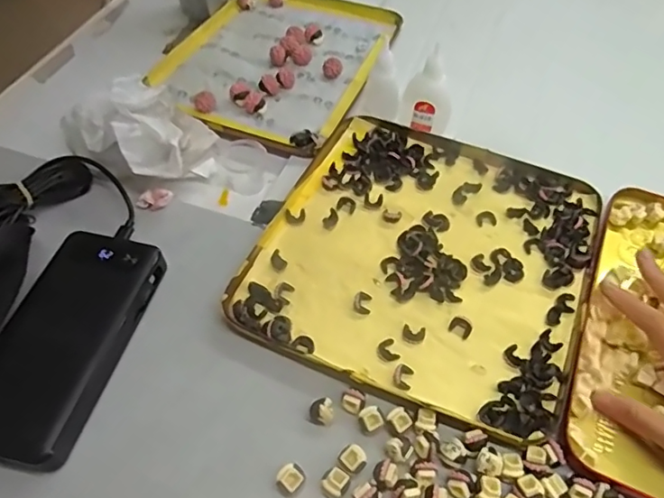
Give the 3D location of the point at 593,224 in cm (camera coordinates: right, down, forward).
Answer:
(21.7, -2.1, 42.5)

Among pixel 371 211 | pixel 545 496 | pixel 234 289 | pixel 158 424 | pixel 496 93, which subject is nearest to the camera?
pixel 545 496

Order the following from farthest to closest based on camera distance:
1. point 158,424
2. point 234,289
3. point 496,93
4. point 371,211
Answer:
point 496,93 > point 371,211 > point 234,289 > point 158,424

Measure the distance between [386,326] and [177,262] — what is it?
6.70 inches

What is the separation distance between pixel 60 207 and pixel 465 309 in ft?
1.10

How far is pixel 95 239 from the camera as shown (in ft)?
1.32

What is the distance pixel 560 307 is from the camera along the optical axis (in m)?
0.38

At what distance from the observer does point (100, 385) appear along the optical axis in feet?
1.15

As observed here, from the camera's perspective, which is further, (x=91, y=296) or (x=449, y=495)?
(x=91, y=296)

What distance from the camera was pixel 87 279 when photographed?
377mm

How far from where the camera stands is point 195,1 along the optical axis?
592 mm

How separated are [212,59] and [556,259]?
1.319ft

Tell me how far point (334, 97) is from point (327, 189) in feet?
0.40

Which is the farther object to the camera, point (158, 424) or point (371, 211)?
point (371, 211)

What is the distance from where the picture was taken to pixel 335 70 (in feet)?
1.79

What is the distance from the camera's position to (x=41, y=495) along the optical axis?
318mm

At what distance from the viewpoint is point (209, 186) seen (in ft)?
1.55

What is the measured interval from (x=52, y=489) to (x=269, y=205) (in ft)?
0.82

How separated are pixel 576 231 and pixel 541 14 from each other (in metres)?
0.34

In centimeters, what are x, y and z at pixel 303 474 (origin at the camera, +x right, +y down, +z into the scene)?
(-1.7, 13.6, 31.9)

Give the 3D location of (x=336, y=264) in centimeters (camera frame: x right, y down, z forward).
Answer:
(0.4, 1.2, 41.5)

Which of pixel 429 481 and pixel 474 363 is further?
pixel 474 363

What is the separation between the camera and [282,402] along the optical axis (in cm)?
35.6
